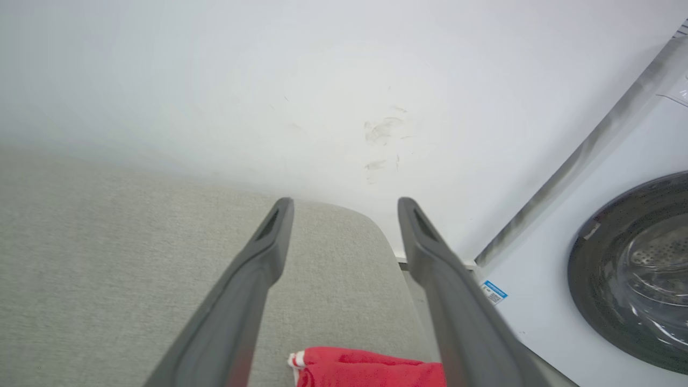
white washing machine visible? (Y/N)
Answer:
Y
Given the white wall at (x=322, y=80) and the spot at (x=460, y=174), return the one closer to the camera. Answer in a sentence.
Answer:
For the white wall at (x=322, y=80) versus the spot at (x=460, y=174), closer to the camera is the white wall at (x=322, y=80).
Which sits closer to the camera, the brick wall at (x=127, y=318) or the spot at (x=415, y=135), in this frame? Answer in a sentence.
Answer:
I don't see the brick wall anywhere in the frame.
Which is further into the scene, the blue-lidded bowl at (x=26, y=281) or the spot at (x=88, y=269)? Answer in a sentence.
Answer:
I don't see a blue-lidded bowl.
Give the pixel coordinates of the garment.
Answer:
(x=370, y=368)
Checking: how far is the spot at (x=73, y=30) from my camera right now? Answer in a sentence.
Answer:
The depth at the spot at (x=73, y=30) is 40 centimeters.
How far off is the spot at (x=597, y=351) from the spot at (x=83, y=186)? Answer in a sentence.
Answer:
The vector from the spot at (x=83, y=186) to the spot at (x=597, y=351) has a length of 113 centimeters.
